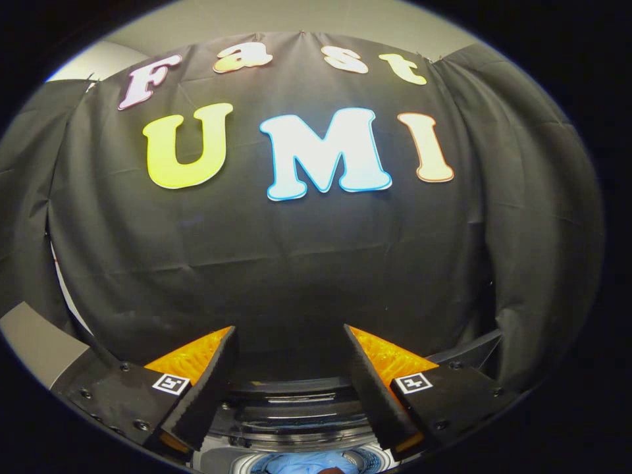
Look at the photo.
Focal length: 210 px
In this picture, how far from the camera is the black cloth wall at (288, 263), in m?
Approx. 0.613 meters
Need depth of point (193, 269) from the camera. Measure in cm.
Approx. 58.5 centimeters
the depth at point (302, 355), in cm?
Approx. 67.4 centimeters
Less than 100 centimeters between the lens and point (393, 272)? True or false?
True
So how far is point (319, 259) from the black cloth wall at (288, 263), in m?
Approx. 0.092 meters
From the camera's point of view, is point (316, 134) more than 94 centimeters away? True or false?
False
